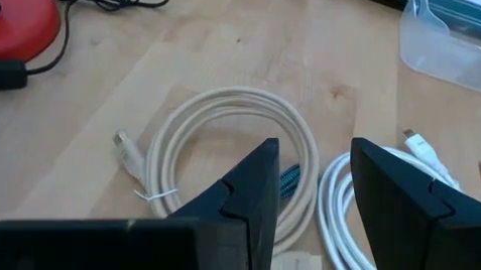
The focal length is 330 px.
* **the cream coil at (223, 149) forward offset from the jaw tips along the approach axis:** 161mm
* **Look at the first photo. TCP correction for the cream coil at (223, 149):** left: 65mm, down: 93mm
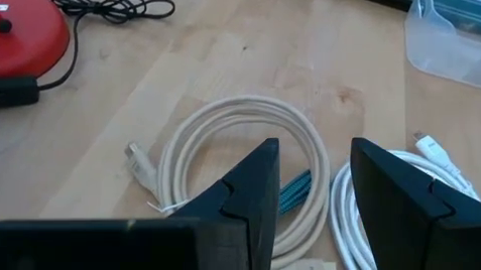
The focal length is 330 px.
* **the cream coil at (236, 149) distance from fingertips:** 201mm
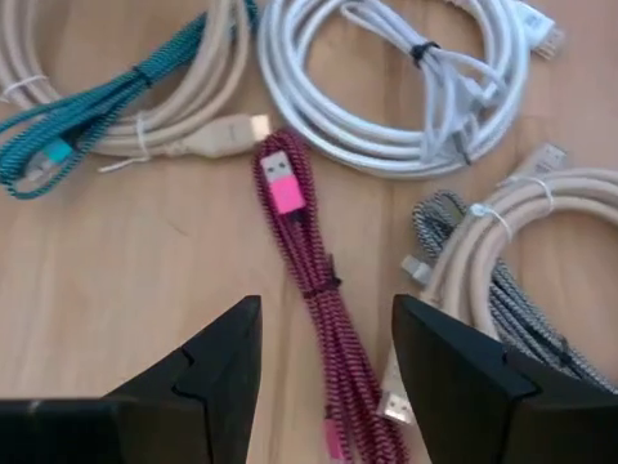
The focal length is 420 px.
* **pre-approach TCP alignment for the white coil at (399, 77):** right: 53mm, up: 59mm
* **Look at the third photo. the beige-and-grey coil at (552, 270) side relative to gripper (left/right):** right
